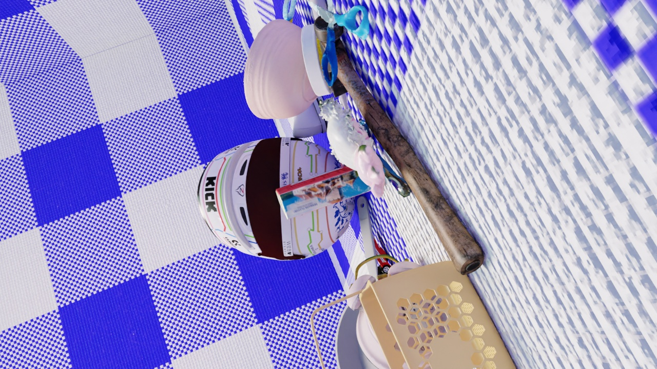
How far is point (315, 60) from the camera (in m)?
0.625
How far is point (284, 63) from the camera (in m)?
0.672
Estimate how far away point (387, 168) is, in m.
0.575
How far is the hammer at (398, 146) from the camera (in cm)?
49.9
